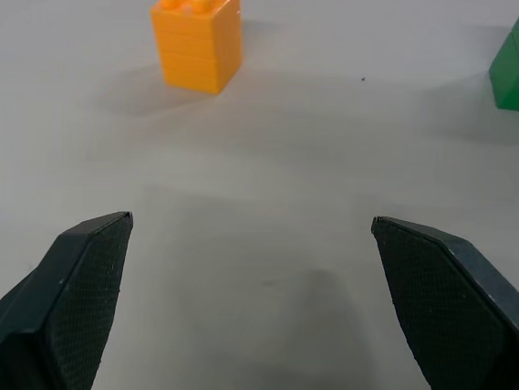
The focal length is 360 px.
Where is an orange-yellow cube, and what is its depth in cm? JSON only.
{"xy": [196, 36], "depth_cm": 16.4}
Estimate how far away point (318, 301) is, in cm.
10.5
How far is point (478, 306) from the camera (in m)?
0.062
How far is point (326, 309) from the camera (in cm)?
10.3
